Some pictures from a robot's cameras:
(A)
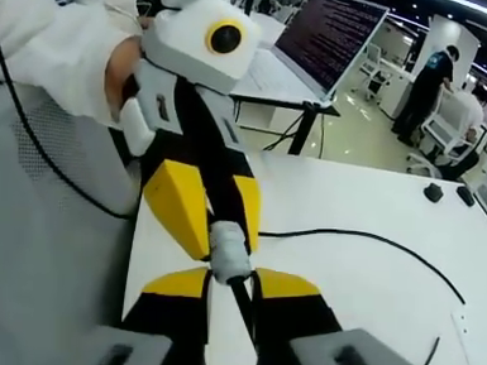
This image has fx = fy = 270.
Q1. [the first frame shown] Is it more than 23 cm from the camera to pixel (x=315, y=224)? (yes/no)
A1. Yes.

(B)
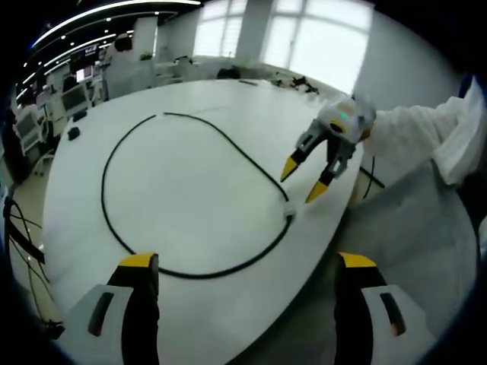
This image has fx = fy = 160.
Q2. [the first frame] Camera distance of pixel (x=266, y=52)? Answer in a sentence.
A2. Judging by eye, pixel (x=266, y=52) is 70.1 cm from the camera.

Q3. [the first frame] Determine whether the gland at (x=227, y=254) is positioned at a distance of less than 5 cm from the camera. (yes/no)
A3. No.

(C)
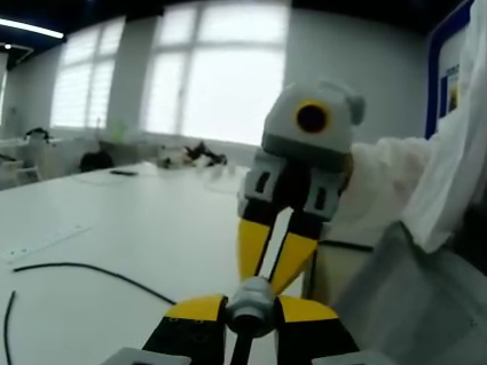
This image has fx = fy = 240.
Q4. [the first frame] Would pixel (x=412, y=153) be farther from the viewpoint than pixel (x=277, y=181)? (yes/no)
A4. Yes.

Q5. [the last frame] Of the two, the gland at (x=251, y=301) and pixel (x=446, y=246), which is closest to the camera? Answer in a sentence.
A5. Of pixel (x=446, y=246) and the gland at (x=251, y=301), the one nearer the lens is the gland at (x=251, y=301).

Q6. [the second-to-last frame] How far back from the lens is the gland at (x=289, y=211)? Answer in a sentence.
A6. Looking through the camera, the gland at (x=289, y=211) is about 27.6 cm away.

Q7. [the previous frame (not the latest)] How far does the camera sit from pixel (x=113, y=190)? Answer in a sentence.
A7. Pixel (x=113, y=190) sits 23.9 cm from the camera.

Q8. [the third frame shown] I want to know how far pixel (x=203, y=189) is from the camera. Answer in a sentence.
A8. The estimated depth of pixel (x=203, y=189) from the camera is 119.9 cm.

